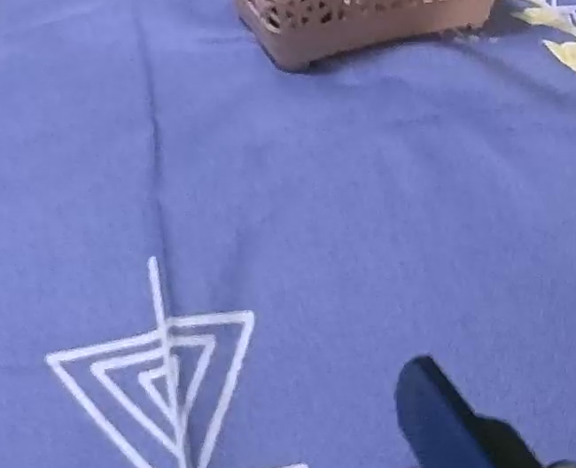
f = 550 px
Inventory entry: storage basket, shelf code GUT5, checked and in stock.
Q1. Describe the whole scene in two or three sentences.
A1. A blue cloth with some creases covers the surface, with a white pattern of nested triangles at the lower left and pale yellow shapes at the upper right. Part of a brown container with holes in its sides sits at the top. A dark part, likely of the gripper, pokes in at the lower right.

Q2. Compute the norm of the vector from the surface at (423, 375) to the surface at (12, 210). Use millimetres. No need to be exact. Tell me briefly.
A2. About 211 millimeters.

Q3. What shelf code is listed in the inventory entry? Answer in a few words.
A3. GUT5

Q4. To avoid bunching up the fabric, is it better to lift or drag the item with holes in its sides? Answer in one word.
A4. Lift

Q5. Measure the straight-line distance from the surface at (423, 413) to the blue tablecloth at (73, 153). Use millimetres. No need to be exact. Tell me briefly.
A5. roughly 219 millimeters

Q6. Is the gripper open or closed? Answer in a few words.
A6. Can't tell from this view

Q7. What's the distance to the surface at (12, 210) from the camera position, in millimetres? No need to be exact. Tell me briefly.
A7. 240 millimeters from the camera.

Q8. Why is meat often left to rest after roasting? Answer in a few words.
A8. So it keeps its juices

